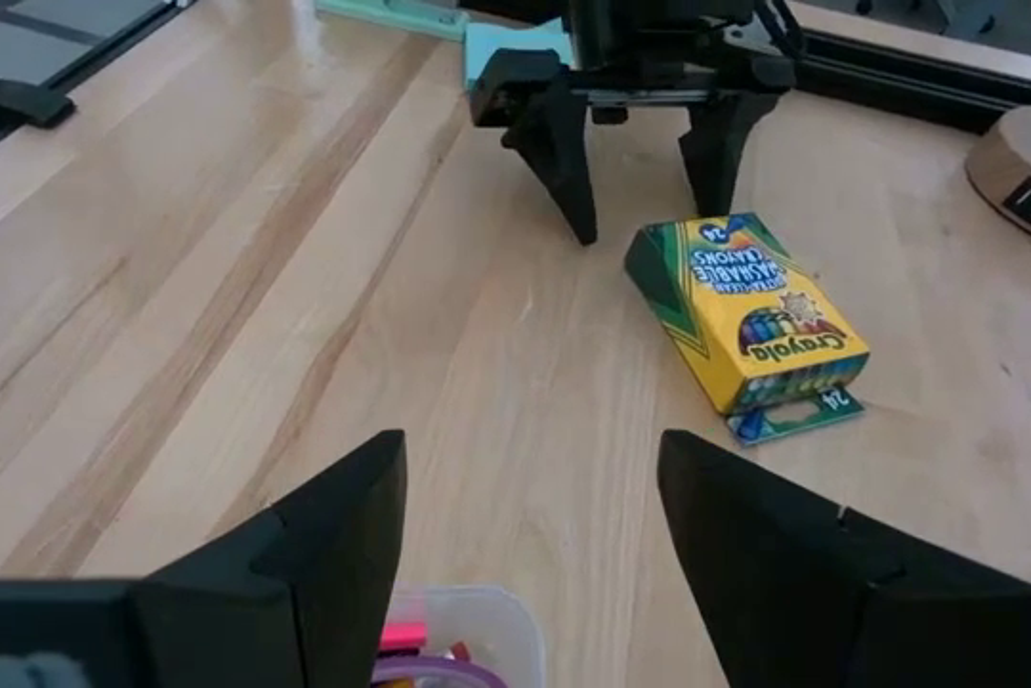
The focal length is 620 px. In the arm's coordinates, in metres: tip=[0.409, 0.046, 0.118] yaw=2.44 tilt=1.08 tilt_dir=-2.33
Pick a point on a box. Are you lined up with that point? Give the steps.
Box: at (772, 350)
Spot straight below the gripper: (468, 645)
Error right in the picture ≈ 0.128 m
Error up in the picture ≈ 0.118 m
Picture right, in the arm's axes = (cos(yaw), sin(yaw)) = (cos(2.44), sin(2.44)) = (-0.764, 0.645)
Picture up, in the arm's axes = (-sin(yaw), cos(yaw)) = (-0.645, -0.764)
Move = error right × picture right + error up × picture up = 0.128 × (-0.764, 0.645) + 0.118 × (-0.645, -0.764) = (-0.174, -0.008) m
New position = tip + move = (0.409, 0.046) + (-0.174, -0.008) = (0.235, 0.038) m
Length of the move = √((-0.174)² + (-0.008)²) = 0.174 m
Lined up (within 0.02 m)? 0.174 ≥ 0.02, so no
